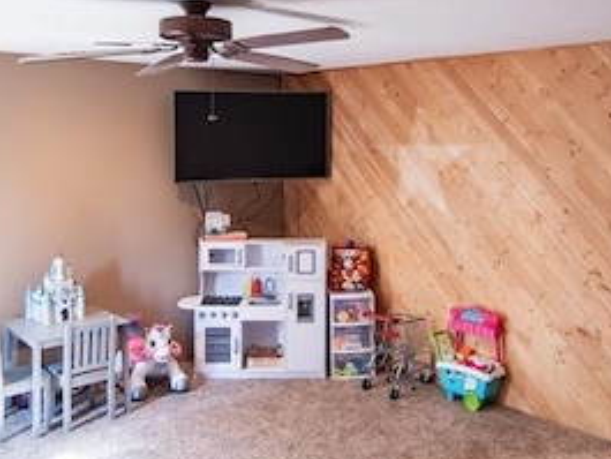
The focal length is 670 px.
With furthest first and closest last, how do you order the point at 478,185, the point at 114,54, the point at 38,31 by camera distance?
1. the point at 478,185
2. the point at 38,31
3. the point at 114,54

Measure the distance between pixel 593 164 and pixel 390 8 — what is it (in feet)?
5.63

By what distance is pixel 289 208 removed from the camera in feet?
18.6

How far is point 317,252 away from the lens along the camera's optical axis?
192 inches

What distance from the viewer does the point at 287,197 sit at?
566 centimetres

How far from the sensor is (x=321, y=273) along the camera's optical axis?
16.0ft

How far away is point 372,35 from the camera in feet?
11.3

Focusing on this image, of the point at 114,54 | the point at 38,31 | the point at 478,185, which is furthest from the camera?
the point at 478,185

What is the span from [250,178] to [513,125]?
2.01 metres

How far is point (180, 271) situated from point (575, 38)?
3.35 m

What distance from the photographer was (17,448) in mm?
3955

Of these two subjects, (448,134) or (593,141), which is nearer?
(593,141)

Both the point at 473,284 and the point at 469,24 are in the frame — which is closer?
the point at 469,24

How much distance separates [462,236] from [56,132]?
9.18 ft

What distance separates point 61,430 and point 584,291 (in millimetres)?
3129

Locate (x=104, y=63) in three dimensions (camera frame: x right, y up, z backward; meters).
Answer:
(-1.40, 1.18, -4.66)

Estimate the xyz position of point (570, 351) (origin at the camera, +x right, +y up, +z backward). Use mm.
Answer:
(1565, -698, -3982)

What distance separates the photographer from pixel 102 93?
4.69 m

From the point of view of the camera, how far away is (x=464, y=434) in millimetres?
3969

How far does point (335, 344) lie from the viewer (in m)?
4.91

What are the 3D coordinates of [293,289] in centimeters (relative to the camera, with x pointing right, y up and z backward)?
(-7, -40, -492)

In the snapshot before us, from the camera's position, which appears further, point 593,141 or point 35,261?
point 35,261

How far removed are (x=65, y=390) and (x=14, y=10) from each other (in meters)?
2.25
